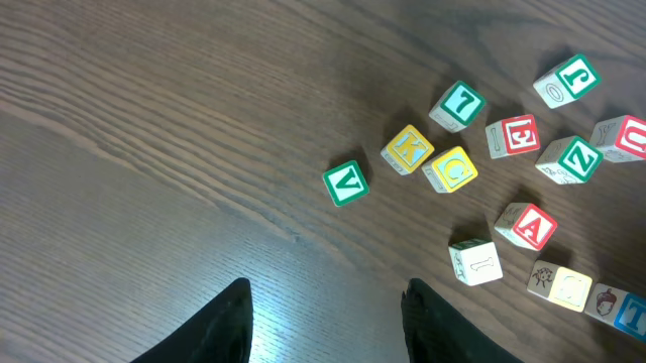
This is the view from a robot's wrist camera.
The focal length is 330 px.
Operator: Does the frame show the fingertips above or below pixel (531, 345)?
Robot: The fingertips appear above pixel (531, 345) in the frame.
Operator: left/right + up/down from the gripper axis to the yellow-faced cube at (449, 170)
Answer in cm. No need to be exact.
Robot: It's 10 cm right and 4 cm down.
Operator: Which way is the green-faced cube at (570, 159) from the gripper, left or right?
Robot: The green-faced cube at (570, 159)? right.
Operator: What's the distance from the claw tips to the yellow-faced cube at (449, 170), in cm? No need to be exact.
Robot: 21 cm.
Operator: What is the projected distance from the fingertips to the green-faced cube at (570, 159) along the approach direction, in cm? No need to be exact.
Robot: That'd be 18 cm.
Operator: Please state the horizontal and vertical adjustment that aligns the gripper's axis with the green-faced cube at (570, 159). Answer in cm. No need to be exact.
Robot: Move the gripper 21 cm right and 3 cm down.
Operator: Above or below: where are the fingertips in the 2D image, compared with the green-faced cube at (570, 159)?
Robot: The fingertips appear below the green-faced cube at (570, 159) in the 2D image.
